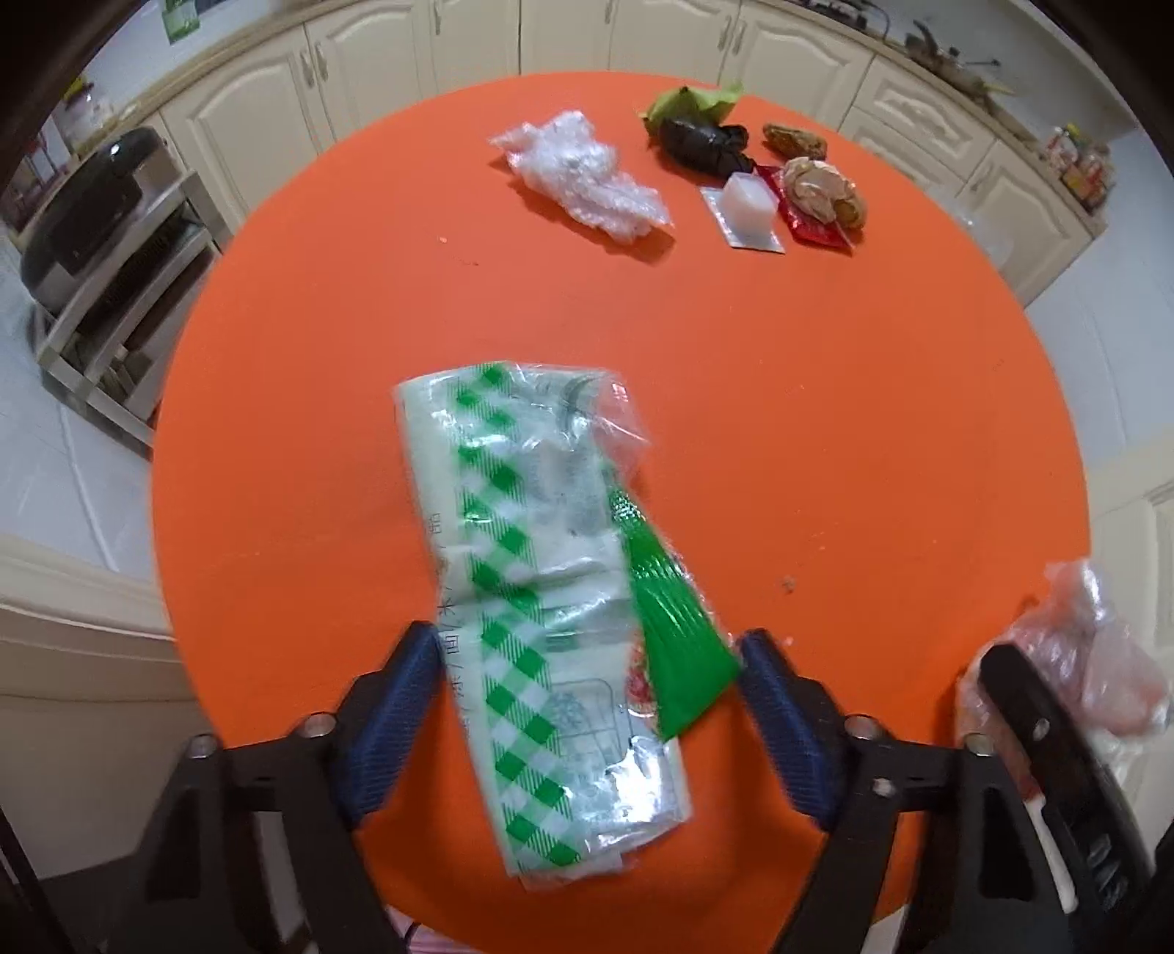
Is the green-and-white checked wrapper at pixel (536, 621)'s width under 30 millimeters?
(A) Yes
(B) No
(B)

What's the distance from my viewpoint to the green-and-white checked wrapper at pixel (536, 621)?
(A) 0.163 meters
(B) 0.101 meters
(B)

